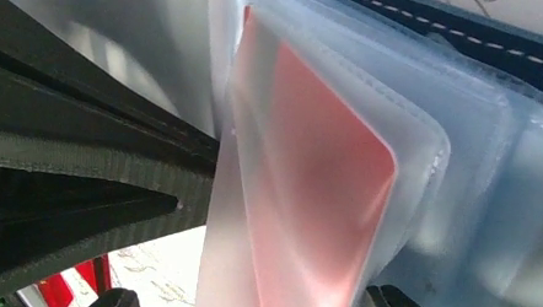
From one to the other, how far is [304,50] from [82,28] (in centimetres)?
7.4

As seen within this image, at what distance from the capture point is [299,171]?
3.79 inches

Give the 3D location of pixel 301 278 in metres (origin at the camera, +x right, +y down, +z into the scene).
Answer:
(0.005, 0.023, 0.101)

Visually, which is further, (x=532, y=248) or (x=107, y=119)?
(x=107, y=119)

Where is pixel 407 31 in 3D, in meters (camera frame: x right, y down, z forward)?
(0.022, -0.020, 0.087)

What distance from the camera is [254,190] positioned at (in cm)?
10.8

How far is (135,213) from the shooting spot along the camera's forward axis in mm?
128

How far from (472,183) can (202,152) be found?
0.211 feet

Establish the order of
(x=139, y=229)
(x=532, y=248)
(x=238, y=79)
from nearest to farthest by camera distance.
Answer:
(x=532, y=248) < (x=238, y=79) < (x=139, y=229)

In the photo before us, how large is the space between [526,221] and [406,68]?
0.093ft

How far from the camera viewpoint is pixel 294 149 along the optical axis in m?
0.097

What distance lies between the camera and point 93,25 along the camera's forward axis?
135 mm

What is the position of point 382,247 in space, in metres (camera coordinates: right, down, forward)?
(0.018, 0.015, 0.087)

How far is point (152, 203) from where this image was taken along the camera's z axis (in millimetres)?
130

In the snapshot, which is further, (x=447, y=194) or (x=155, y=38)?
(x=155, y=38)

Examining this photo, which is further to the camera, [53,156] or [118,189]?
[118,189]

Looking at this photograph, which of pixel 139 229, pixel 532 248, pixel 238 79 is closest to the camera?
pixel 532 248

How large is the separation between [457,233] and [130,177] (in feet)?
0.219

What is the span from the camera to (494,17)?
0.081 m

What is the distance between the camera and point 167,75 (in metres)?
0.130

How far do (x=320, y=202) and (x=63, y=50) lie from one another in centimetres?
6.8

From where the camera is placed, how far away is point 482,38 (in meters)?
0.081

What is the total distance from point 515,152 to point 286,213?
0.137ft
